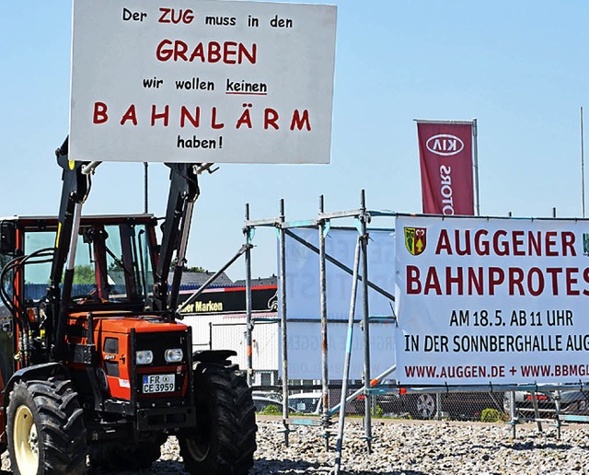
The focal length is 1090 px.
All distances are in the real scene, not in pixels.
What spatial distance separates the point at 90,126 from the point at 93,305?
7.38 feet

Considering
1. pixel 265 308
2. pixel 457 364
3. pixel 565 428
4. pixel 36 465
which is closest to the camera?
pixel 36 465

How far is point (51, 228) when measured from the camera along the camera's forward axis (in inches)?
450

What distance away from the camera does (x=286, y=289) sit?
15.0 meters

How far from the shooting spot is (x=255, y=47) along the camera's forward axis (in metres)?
10.5

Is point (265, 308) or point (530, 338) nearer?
point (530, 338)

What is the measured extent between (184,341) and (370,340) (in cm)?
586

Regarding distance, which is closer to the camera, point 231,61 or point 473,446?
point 231,61

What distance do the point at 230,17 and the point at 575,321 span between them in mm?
6021

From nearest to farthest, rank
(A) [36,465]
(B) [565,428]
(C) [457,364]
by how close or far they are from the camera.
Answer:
(A) [36,465]
(C) [457,364]
(B) [565,428]

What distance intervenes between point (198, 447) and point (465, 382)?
12.2ft

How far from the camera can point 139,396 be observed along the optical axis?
33.0ft

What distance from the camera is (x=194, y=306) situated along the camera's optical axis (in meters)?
46.6

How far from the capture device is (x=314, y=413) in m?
18.8

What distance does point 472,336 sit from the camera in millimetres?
13094

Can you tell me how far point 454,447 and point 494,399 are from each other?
305 inches

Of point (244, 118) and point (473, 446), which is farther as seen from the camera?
point (473, 446)

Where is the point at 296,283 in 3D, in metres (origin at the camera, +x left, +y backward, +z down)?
(-0.03, -15.20, 0.63)

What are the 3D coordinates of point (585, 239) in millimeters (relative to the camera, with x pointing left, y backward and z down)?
(-3662, -13711, 29)

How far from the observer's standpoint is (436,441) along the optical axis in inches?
569

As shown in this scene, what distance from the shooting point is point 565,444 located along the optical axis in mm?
13953

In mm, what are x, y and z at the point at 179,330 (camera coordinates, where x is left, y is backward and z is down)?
(1085, -10328, 876)

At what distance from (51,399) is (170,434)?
138 centimetres
